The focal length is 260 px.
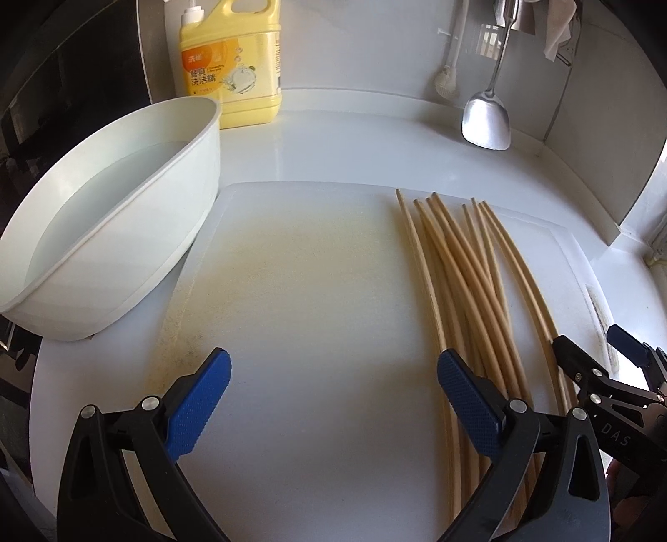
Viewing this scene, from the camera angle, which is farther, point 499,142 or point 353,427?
point 499,142

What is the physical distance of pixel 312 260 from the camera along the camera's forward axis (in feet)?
0.508

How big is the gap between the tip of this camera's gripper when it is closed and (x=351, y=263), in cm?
5.2

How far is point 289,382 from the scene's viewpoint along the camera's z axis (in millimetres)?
113

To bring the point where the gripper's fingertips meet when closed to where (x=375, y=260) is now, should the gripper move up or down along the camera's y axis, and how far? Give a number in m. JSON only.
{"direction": "up", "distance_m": 0.046}

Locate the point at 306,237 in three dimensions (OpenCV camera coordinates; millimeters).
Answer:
(-18, -27, 165)

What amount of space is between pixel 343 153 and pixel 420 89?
23.7 cm

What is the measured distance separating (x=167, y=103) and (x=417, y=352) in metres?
0.351

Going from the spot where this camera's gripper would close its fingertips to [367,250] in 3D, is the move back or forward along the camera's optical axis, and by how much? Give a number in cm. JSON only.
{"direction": "forward", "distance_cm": 3.1}

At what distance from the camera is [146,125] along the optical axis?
0.213 meters

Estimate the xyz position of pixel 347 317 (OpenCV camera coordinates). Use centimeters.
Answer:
(0.7, 2.0, 13.4)

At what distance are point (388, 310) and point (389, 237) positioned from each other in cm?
5.6

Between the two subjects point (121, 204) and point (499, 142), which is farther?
point (499, 142)

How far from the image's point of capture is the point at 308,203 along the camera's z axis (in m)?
0.186

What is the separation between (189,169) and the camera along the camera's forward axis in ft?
0.402

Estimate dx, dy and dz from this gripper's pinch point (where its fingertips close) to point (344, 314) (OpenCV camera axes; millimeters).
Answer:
(6, -16, 4)

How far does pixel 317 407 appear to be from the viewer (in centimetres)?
10.7

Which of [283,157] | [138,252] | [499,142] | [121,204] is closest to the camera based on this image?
[121,204]

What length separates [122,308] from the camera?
121mm

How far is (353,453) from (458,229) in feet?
0.496

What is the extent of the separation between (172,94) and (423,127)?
0.433 m

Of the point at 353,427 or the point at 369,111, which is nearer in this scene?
the point at 353,427

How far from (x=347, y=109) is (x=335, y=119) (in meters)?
0.052

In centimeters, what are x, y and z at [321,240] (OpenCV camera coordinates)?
(-0.8, -2.5, 16.4)

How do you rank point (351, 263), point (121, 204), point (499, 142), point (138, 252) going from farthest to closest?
point (499, 142) → point (351, 263) → point (138, 252) → point (121, 204)

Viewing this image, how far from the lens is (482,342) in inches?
4.56

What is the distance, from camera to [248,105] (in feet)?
0.911
